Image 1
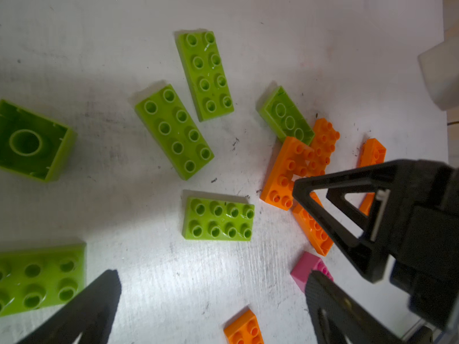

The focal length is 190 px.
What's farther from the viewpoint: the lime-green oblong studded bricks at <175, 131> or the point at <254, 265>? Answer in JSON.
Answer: {"value": "point at <254, 265>"}
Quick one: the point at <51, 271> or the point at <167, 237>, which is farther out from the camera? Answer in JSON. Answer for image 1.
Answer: {"value": "point at <167, 237>"}
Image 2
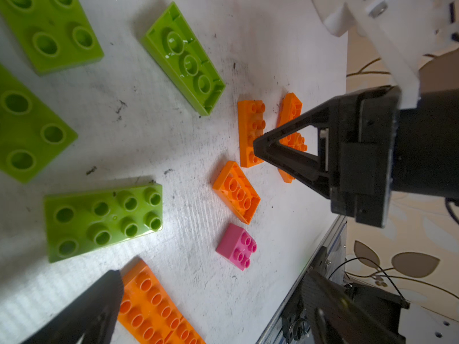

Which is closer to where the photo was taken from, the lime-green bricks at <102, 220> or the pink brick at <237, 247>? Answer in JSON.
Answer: {"value": "lime-green bricks"}
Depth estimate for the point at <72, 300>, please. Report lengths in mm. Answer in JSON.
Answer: {"value_mm": 104}
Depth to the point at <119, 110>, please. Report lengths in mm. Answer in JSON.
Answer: {"value_mm": 112}
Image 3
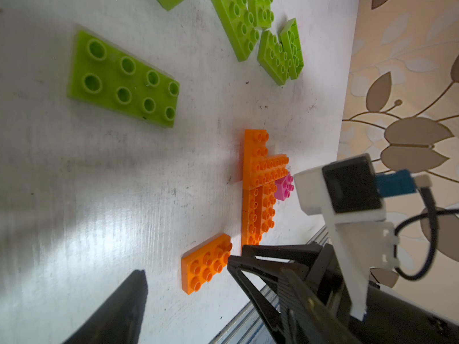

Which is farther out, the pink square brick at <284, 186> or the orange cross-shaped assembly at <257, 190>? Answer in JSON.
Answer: {"value": "pink square brick"}
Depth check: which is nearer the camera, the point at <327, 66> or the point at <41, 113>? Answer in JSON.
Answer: {"value": "point at <41, 113>"}
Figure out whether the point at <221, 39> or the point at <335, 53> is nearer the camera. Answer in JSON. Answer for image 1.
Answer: {"value": "point at <221, 39>"}
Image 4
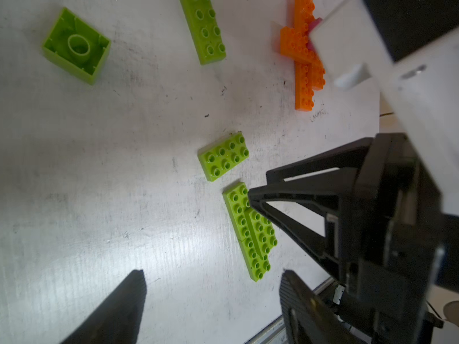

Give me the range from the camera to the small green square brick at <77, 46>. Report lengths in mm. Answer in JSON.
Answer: {"value_mm": 129}
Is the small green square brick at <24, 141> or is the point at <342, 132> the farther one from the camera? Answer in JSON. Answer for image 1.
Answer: {"value": "point at <342, 132>"}
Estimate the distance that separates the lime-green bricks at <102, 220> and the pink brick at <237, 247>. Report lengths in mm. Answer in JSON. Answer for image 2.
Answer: {"value_mm": 122}
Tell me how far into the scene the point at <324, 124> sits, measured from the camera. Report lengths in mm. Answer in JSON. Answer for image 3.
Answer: {"value_mm": 476}
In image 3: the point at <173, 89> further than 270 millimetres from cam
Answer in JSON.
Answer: {"value": false}
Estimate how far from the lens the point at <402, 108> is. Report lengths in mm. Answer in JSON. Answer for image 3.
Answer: {"value_mm": 605}
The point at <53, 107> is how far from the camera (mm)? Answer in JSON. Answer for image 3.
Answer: {"value_mm": 90}
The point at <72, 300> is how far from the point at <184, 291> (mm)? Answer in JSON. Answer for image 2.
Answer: {"value_mm": 86}
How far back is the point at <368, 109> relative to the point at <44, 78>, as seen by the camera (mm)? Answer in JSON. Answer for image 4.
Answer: {"value_mm": 356}
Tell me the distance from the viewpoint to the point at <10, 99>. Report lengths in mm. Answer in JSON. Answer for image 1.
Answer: {"value_mm": 102}
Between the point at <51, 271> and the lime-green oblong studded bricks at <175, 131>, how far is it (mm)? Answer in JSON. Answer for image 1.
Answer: {"value_mm": 112}
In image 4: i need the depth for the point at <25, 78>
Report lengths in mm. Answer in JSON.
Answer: {"value_mm": 124}
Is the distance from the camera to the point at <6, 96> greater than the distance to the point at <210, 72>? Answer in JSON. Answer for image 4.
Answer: {"value": false}
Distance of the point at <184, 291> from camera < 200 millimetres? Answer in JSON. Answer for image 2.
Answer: {"value": true}
